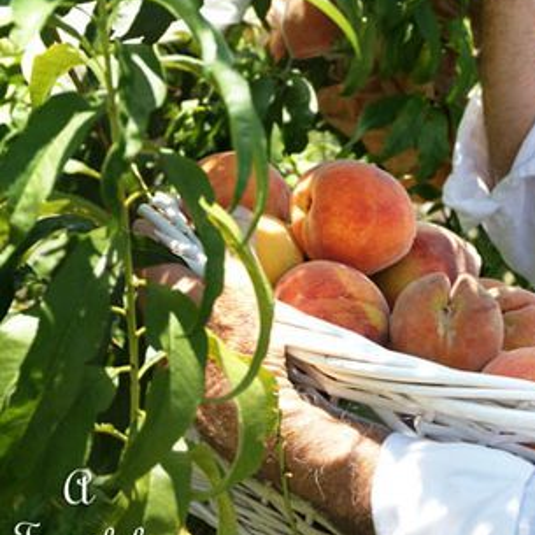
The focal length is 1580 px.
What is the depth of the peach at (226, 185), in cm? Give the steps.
Edge pixels: (204, 173), (291, 193)
Actual size ≈ 6.8 cm
Size in pixels = sqrt((291 - 204)^2 + (193 - 173)^2) = 89 px
Distance from the camera = focal length * actual size / size in pixels = 1580 * 6.8 / 89 = 120.7 cm
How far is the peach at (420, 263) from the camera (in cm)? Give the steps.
Edge pixels: (375, 281), (471, 245)
Actual size ≈ 8.2 cm
Size in pixels = sqrt((471 - 375)^2 + (281 - 245)^2) = 103 px
Distance from the camera = focal length * actual size / size in pixels = 1580 * 8.2 / 103 = 125.8 cm
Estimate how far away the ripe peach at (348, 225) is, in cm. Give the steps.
Edge pixels: (294, 229), (417, 229)
Actual size ≈ 9.6 cm
Size in pixels = 417 - 294 = 123 px
Distance from the camera = focal length * actual size / size in pixels = 1580 * 9.6 / 123 = 123.3 cm
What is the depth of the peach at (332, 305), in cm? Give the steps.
Edge pixels: (278, 282), (388, 326)
Actual size ≈ 8.8 cm
Size in pixels = sqrt((388 - 278)^2 + (326 - 282)^2) = 118 px
Distance from the camera = focal length * actual size / size in pixels = 1580 * 8.8 / 118 = 117.8 cm
